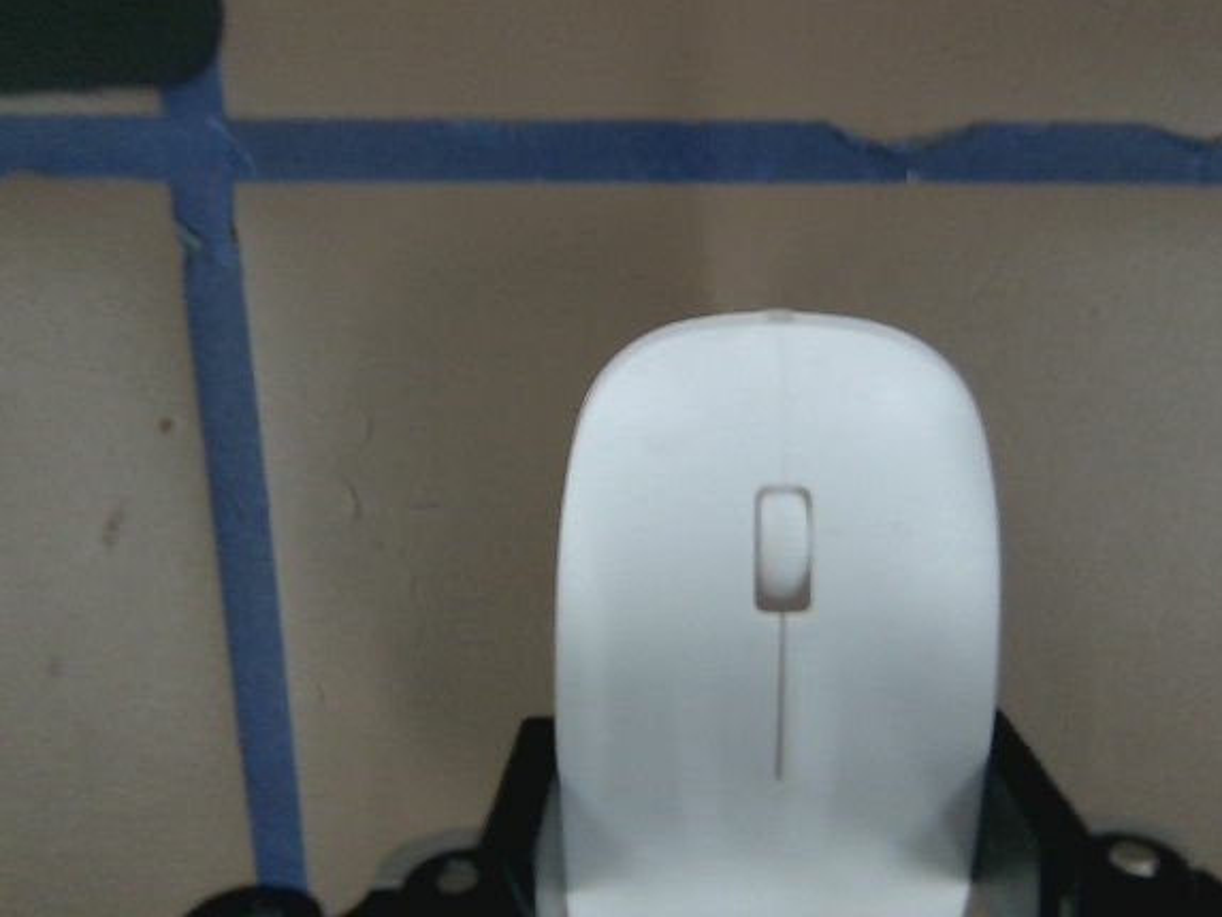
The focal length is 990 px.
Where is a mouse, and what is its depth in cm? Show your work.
Pixel: (779, 596)
Opposite edges: (557, 614), (997, 614)
Apparent size = 997 - 557 = 440 px
Real size ~ 6.0 cm
Distance = focal length * real size / apparent size = 990 * 6.0 / 440 = 13.5 cm
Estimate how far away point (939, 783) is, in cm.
13.9
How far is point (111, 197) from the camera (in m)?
0.159
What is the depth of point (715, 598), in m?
0.134
